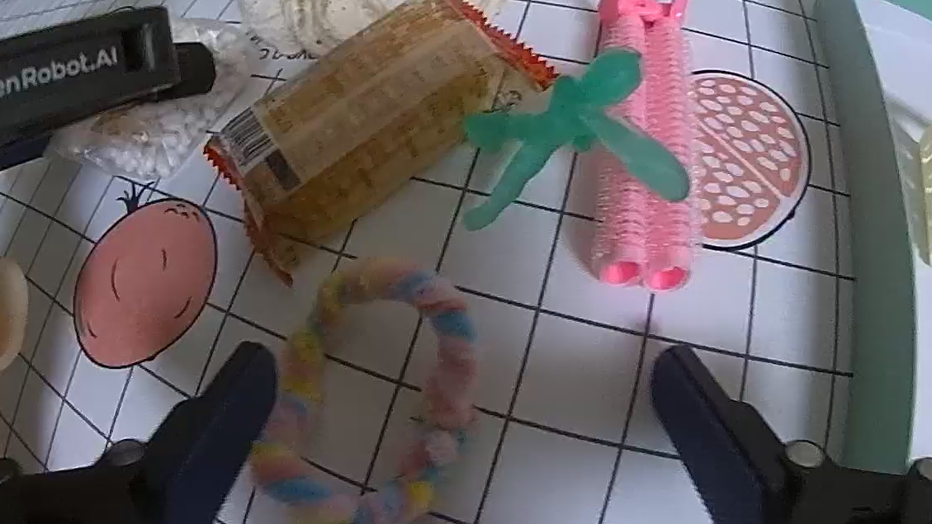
<question>Tell me the width of the wafer packet at (379, 109) in the real world. (in mm) Reply in plain English.</question>
<answer>The true width of the wafer packet at (379, 109) is 44 millimetres.</answer>
<question>closest to cam between the pink hair roller at (645, 239) and the wafer packet at (379, 109)? Reply in plain English.</question>
<answer>Between the wafer packet at (379, 109) and the pink hair roller at (645, 239), the nearer to the camera turns out to be the pink hair roller.</answer>
